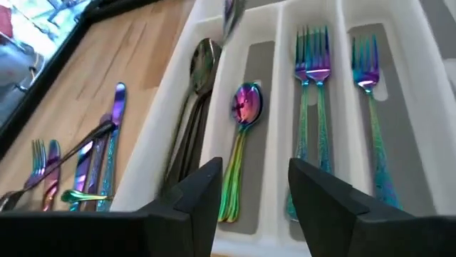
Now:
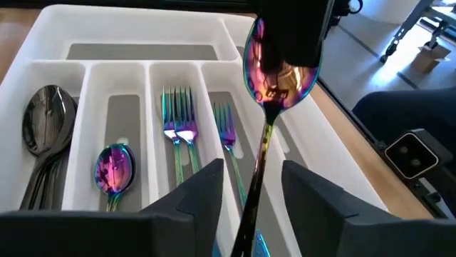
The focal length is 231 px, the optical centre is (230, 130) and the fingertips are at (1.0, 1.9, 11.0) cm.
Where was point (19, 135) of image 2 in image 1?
[188, 77]
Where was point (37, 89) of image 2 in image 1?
[198, 43]
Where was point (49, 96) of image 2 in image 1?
[204, 47]
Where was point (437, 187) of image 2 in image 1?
out of view
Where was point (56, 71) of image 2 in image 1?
[211, 26]
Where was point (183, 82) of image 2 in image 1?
[319, 19]
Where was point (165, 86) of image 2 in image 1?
[298, 28]
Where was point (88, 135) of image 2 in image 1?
[229, 77]
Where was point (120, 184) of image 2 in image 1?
[249, 118]
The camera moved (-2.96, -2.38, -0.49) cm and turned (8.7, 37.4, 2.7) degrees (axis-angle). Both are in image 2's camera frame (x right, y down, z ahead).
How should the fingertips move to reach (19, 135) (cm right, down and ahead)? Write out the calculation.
Same point in image 1: (188, 77)
Lens distortion: small
Without the rotation = (188, 77) rotated by (-8.7, -37.4, -2.7) degrees = (-22, 106)
Parallax in x = -22 - 19 = -41 px
Pixels from centre = -22 - 230 = -252 px
Depth = (focal length * move right - pixels from centre * move ahead) / parallax = (231 * (-2.96) - (-252) * (-0.49)) / (-41) = (-683.76 - 123.48) / (-41) = -807.24 / (-41) = 19.7 cm
Right of the camera ~ -18.2 cm
Down from the camera ~ 0.4 cm
From the fingertips = (right, down, depth) - fingertips = (-18.2, 0.4, 19.7) - (1.0, 1.9, 11.0) = (-19.2, -1.5, 8.7) cm
Between the fingers? no
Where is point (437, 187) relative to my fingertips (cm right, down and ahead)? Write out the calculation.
Same point in image 1: out of view, so can't triangulate
Estimated depth ~ 25.5 cm
Right of the camera ~ 23.1 cm
Down from the camera ~ 6.3 cm
From the fingertips = (right, down, depth) - fingertips = (23.1, 6.3, 25.5) - (1.0, 1.9, 11.0) = (22.1, 4.4, 14.5) cm
Between the fingers? no
